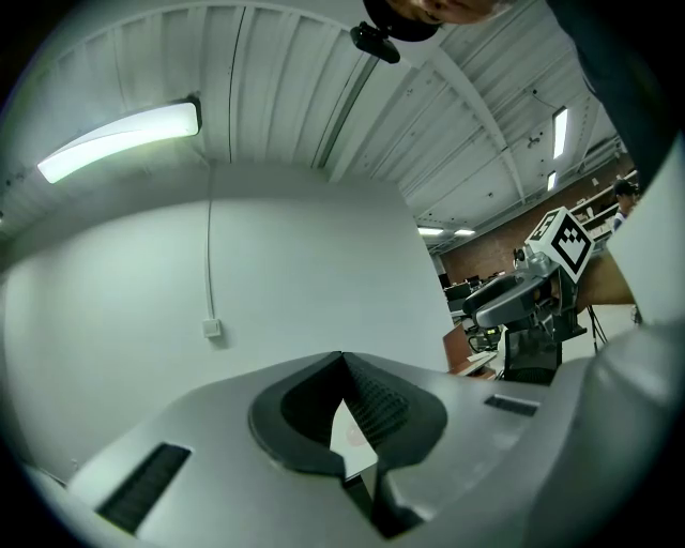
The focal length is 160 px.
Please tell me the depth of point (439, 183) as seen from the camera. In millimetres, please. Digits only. 2118
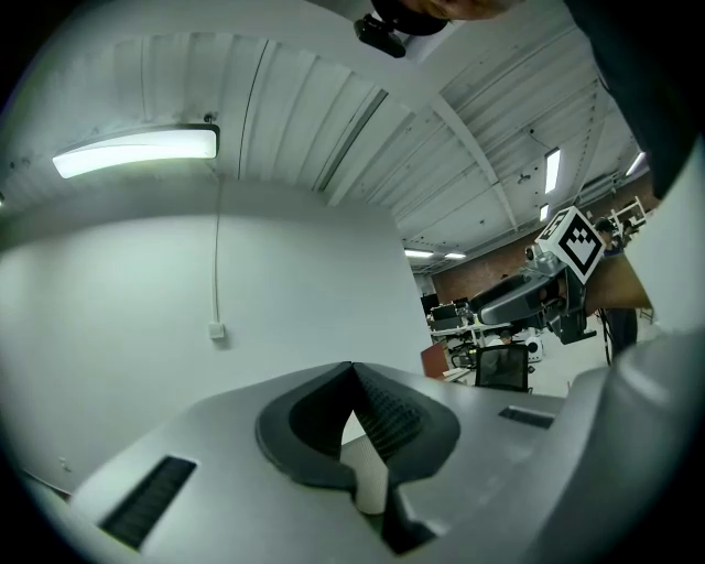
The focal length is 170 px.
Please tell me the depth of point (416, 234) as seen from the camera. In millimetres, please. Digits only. 3320
